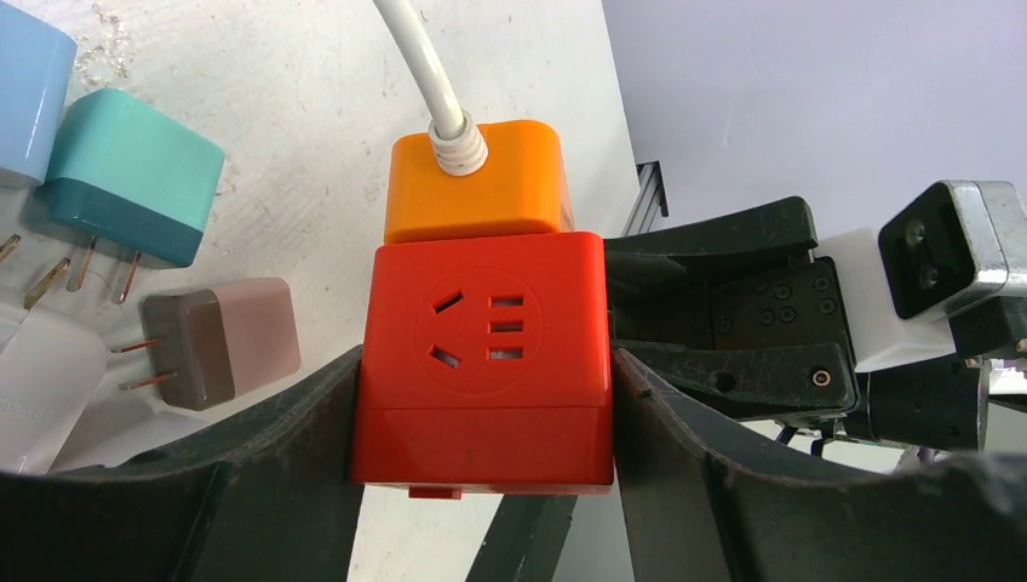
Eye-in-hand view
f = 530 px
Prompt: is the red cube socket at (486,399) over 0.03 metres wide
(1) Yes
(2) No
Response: 1

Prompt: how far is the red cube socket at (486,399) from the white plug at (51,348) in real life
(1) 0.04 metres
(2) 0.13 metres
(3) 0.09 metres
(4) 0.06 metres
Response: 2

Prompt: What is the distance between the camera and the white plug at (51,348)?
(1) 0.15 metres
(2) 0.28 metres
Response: 1

